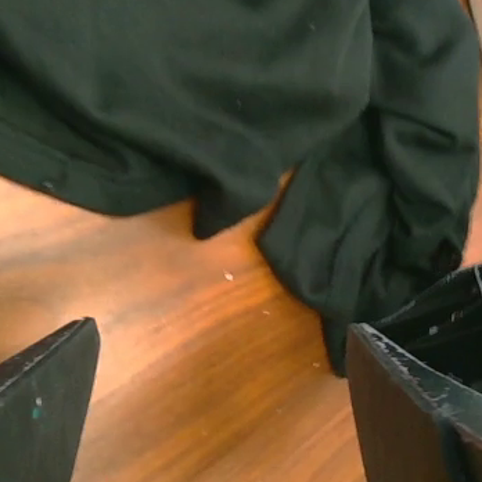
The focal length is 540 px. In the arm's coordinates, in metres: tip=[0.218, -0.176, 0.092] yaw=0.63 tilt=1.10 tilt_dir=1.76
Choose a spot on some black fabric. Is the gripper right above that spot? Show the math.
Black fabric: at (132, 60)
Spot straight below the gripper: (92, 321)
Offset right in the image ≈ 0.006 m
Offset up in the image ≈ 0.102 m
Image right, in the arm's axes = (cos(yaw), sin(yaw)) = (cos(0.63), sin(0.63)) = (0.808, 0.589)
Image up, in the arm's axes = (-sin(yaw), cos(yaw)) = (-0.589, 0.808)
Move = offset right × image right + offset up × image up = 0.006 × (0.808, 0.589) + 0.102 × (-0.589, 0.808) = (-0.055, 0.086) m
Target = tip + move = (0.218, -0.176) + (-0.055, 0.086) = (0.163, -0.090) m
Distance to move = √((-0.055)² + 0.086²) = 0.102 m
Lined up (within 0.02 m)? 0.102 ≥ 0.02, so no
